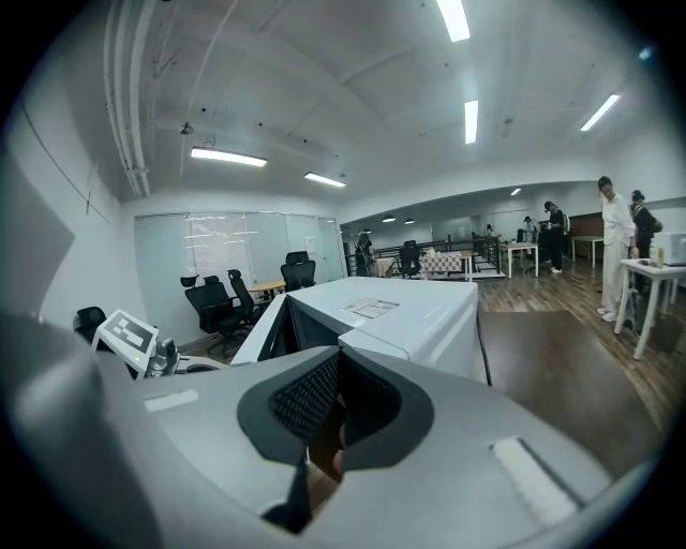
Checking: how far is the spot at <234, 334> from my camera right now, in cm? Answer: 234.1cm
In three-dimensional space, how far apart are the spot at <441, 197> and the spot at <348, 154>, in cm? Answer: 262.2cm
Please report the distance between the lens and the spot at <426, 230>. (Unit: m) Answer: 5.498m
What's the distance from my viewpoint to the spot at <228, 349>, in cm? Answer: 187.1cm
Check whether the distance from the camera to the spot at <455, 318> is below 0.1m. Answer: no
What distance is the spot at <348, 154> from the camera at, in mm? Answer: 3728mm
